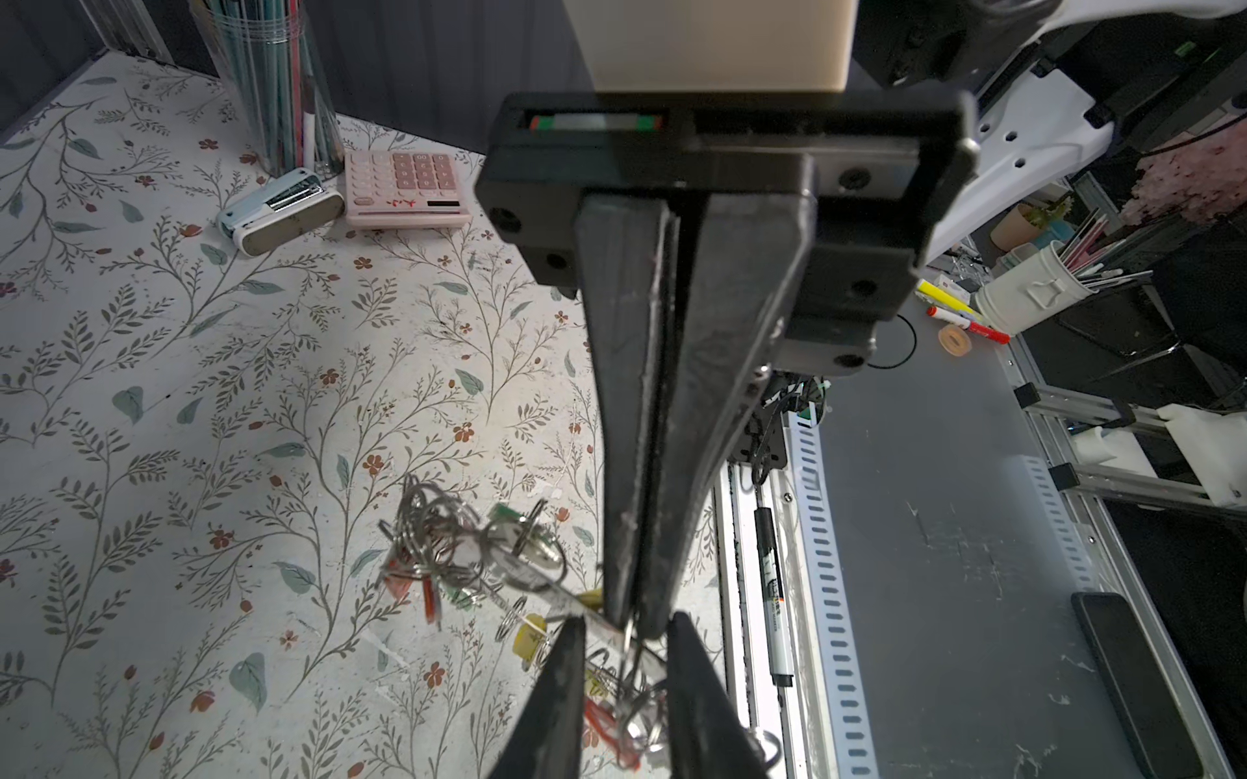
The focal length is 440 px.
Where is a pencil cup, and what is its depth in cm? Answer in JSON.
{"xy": [257, 36], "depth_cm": 37.1}
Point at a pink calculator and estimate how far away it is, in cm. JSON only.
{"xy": [400, 185], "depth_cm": 48.6}
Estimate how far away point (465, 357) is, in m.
0.441
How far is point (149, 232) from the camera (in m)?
0.409
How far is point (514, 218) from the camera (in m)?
0.104
